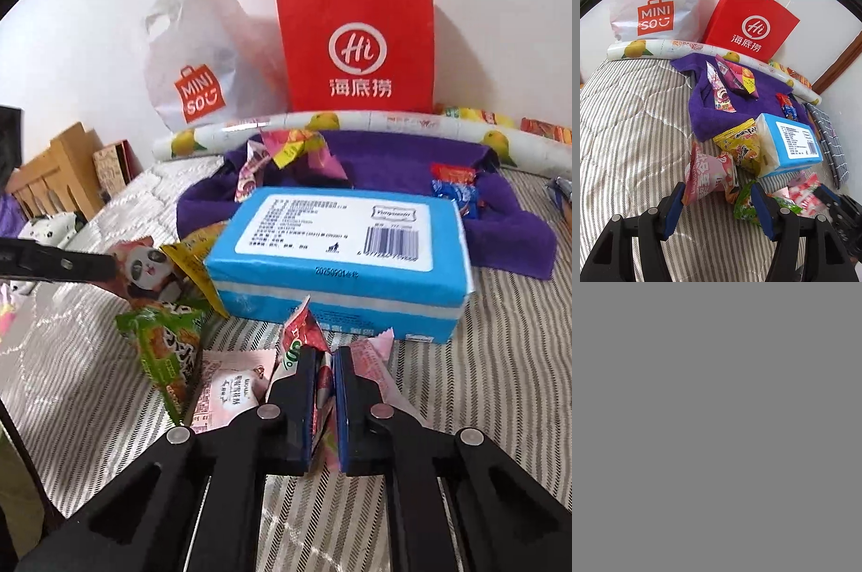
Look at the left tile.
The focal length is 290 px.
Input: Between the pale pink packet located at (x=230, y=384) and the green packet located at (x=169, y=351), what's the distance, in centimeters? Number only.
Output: 4.0
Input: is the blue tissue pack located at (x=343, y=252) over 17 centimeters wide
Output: no
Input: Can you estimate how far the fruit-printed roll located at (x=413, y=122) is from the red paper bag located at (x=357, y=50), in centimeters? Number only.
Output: 14.1
